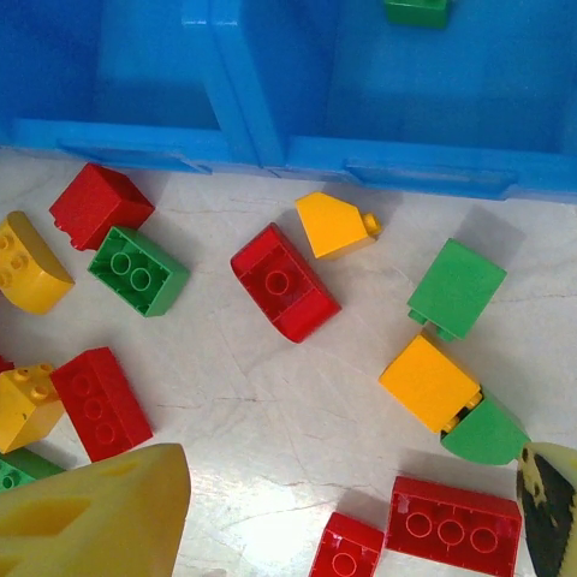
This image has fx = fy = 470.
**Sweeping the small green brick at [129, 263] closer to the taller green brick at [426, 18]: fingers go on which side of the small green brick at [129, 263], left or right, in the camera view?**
left

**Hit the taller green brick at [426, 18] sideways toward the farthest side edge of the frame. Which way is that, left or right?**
left

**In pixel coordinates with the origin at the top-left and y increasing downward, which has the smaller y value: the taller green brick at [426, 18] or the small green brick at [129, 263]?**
the taller green brick

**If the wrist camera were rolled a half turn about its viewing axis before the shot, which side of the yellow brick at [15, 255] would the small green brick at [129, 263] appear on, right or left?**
left

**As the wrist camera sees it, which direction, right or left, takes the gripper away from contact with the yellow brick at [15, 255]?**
right

